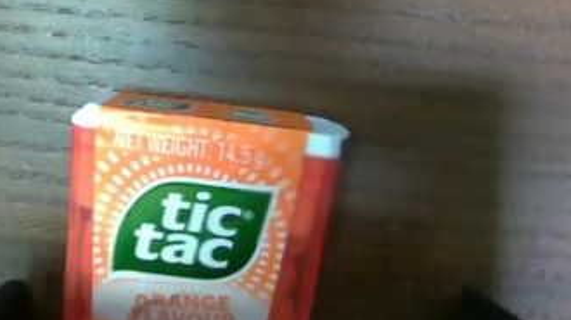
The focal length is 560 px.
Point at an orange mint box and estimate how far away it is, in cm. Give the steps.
Position in the image: (203, 175)
Endpoints: (68, 255), (317, 267)
Size in the image = sqrt((317 - 68)**2 + (267 - 255)**2) = 249 px
Actual size ~ 3.6 cm
Depth = focal length * actual size / size in the image = 560 * 3.6 / 249 = 8.1 cm
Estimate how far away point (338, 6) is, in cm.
9.0
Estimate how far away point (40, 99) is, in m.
0.094
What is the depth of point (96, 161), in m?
0.078
